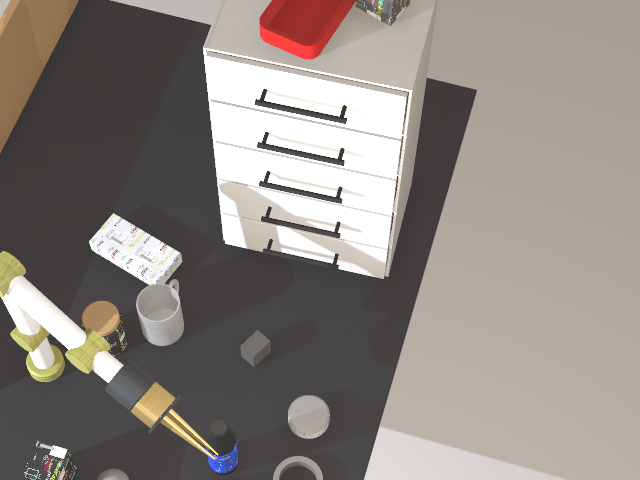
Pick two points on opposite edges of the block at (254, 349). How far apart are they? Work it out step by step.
Actual size ≈ 6.2 cm
Edges: (245, 359), (266, 338)
Size in the image = √((266 - 245)² + (359 - 338)²) = 30 px
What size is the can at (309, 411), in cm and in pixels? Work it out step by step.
Actual size ≈ 8.8 cm
Edges: (309, 395), (309, 438)
Size in the image = 438 - 395 = 43 px
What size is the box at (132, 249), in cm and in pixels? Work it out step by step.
Actual size ≈ 19.2 cm
Edges: (99, 229), (172, 273)
Size in the image = √((172 - 99)² + (273 - 229)²) = 85 px
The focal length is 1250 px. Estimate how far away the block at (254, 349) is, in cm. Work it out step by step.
Depth = focal length · actual size / size in the image = 1250 · 6.2 / 30 = 258.3 cm
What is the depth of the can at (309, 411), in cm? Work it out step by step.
Depth = focal length · actual size / size in the image = 1250 · 8.8 / 43 = 255.8 cm
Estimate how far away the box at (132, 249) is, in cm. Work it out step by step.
Depth = focal length · actual size / size in the image = 1250 · 19.2 / 85 = 282.4 cm
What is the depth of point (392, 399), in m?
3.556
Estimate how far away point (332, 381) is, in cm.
260.7
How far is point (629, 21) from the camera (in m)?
4.259
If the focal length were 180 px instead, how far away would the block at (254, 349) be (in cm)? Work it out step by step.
Depth = focal length · actual size / size in the image = 180 · 6.2 / 30 = 37.2 cm
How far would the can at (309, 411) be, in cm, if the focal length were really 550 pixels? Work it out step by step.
Depth = focal length · actual size / size in the image = 550 · 8.8 / 43 = 112.6 cm
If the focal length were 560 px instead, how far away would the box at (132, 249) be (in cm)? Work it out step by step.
Depth = focal length · actual size / size in the image = 560 · 19.2 / 85 = 126.5 cm
